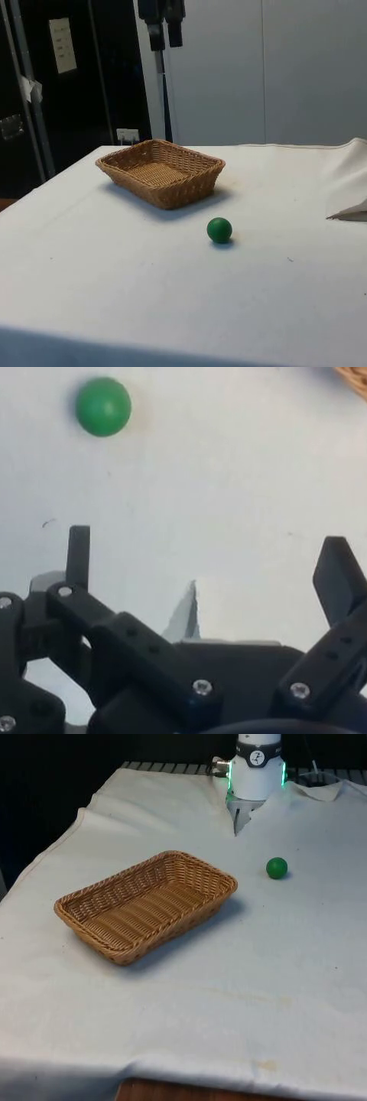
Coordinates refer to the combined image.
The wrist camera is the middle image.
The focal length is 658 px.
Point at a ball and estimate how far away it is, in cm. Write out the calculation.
Location: (102, 406)
Endpoints: (81, 426), (123, 385)
Span in pixels = sqrt((123 - 81)^2 + (426 - 385)^2) = 59 px
Real span ≈ 4.3 cm
Depth = focal length * real span / span in pixels = 658 * 4.3 / 59 = 48.0 cm
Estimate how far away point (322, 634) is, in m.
0.687
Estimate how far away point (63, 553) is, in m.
0.635
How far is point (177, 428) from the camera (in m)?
0.546
